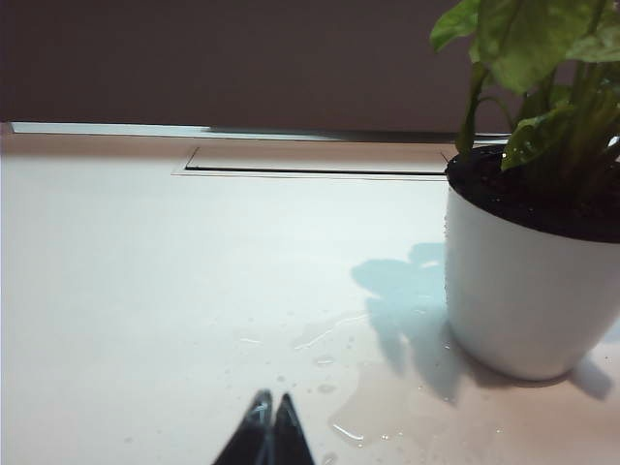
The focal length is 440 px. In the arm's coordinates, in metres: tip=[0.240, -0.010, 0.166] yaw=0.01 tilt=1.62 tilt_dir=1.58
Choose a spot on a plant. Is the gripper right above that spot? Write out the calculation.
Plant: pixel (565, 126)
Going straight down, the gripper lands: below the picture
Offset right in the picture ≈ 0.134 m
Offset up in the picture ≈ 0.159 m
Picture right, in the arm's axes = (cos(yaw), sin(yaw)) = (cos(0.01), sin(0.01)) = (1.000, 0.010)
Picture up, in the arm's axes = (-sin(yaw), cos(yaw)) = (-0.010, 1.000)
Move = offset right × picture right + offset up × picture up = 0.134 × (1.000, 0.010) + 0.159 × (-0.010, 1.000) = (0.132, 0.160) m
Target = tip + move = (0.240, -0.010) + (0.132, 0.160) = (0.372, 0.150) m
Length of the move = √(0.132² + 0.160²) = 0.207 m
Lined up (within 0.02 m)? 0.207 ≥ 0.02, so no
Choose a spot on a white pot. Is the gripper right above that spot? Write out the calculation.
White pot: pixel (533, 295)
Going straight down, the gripper lands: below the picture
Offset right in the picture ≈ 0.129 m
Offset up in the picture ≈ 0.141 m
Picture right, in the arm's axes = (cos(yaw), sin(yaw)) = (cos(0.01), sin(0.01)) = (1.000, 0.010)
Picture up, in the arm's axes = (-sin(yaw), cos(yaw)) = (-0.010, 1.000)
Move = offset right × picture right + offset up × picture up = 0.129 × (1.000, 0.010) + 0.141 × (-0.010, 1.000) = (0.128, 0.142) m
Target = tip + move = (0.240, -0.010) + (0.128, 0.142) = (0.368, 0.132) m
Length of the move = √(0.128² + 0.142²) = 0.191 m
Lined up (within 0.02 m)? 0.191 ≥ 0.02, so no
